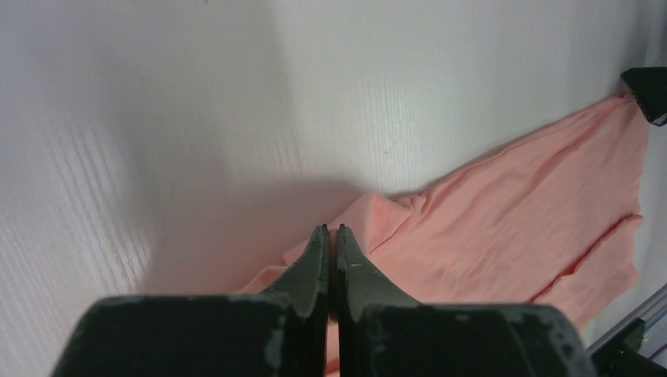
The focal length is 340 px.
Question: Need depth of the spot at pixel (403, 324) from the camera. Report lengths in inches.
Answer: 1.3 inches

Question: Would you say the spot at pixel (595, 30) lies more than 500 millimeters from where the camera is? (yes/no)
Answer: No

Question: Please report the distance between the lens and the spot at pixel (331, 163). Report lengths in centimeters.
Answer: 23.4 centimeters

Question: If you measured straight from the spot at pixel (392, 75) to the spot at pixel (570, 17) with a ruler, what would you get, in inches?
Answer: 8.3 inches

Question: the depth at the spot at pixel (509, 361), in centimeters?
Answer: 3.0 centimeters

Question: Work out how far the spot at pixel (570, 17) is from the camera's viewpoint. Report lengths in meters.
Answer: 0.315 meters

